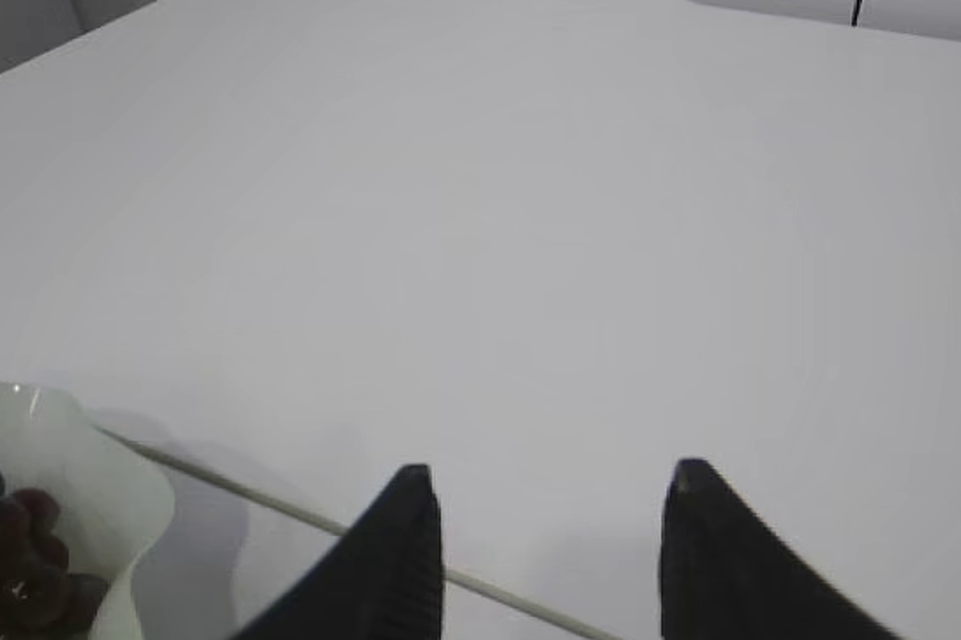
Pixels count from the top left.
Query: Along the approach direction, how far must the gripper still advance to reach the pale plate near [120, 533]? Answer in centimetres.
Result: 13.6 centimeters
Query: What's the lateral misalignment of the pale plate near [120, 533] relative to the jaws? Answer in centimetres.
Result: left by 13.9 centimeters
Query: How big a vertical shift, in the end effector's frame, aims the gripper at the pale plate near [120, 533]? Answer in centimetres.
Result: down by 11.5 centimeters
